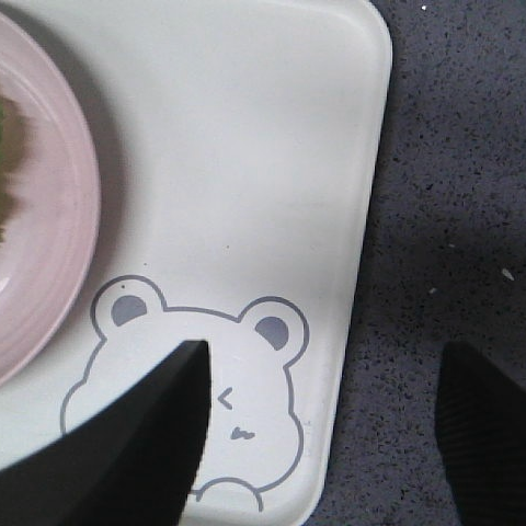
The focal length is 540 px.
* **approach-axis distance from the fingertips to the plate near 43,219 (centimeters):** 15
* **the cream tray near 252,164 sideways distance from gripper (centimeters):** left: 4
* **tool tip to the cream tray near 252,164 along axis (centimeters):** 17
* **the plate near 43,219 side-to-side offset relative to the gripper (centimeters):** left: 13
